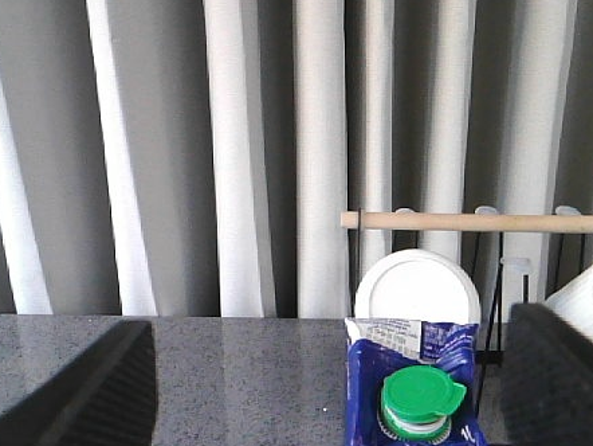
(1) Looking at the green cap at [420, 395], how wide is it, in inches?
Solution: I'd say 1.2 inches.
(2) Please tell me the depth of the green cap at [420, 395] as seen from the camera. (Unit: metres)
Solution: The depth is 0.278 metres.
